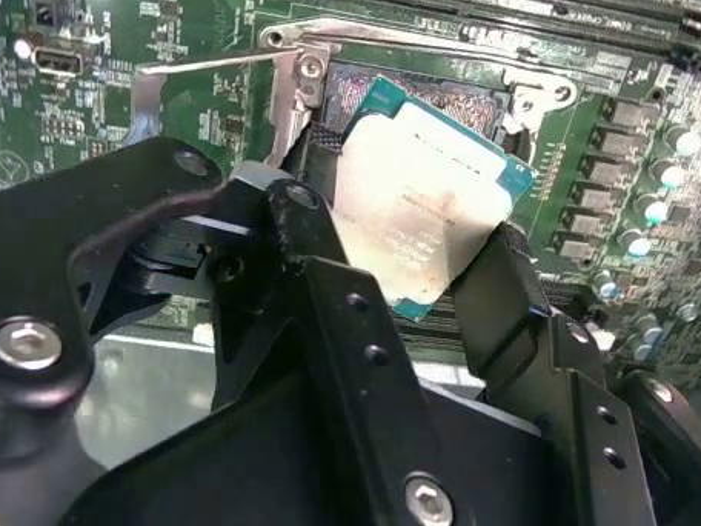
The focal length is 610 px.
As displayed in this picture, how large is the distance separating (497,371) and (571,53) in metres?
0.114

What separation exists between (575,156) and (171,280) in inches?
6.09

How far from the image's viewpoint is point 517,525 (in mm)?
77

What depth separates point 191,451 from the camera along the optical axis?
0.068 metres

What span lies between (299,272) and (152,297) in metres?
0.028

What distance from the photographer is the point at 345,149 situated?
0.462ft

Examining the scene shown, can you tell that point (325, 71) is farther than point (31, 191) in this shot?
Yes

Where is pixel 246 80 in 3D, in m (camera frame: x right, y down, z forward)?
(-0.033, -0.059, 0.194)

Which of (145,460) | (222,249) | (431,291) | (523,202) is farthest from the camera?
(523,202)

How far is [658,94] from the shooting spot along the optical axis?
196 millimetres

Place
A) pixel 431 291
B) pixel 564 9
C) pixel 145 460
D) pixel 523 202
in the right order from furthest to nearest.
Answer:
pixel 523 202
pixel 564 9
pixel 431 291
pixel 145 460

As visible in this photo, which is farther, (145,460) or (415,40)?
(415,40)

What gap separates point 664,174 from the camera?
7.99 inches

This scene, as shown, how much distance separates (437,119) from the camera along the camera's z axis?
0.138m

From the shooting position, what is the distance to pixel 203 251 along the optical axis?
10.8 centimetres

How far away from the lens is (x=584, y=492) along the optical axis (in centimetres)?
7.9

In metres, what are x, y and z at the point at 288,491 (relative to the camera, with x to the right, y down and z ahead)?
(-0.007, 0.025, 0.068)

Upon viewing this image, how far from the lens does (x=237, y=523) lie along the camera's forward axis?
0.063 meters

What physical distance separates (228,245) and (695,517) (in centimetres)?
8.9

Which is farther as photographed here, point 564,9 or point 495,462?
point 564,9

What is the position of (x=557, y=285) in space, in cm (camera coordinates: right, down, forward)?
(8.1, 0.9, 23.6)

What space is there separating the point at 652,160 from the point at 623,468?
153mm

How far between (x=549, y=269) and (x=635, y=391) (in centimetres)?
12.4
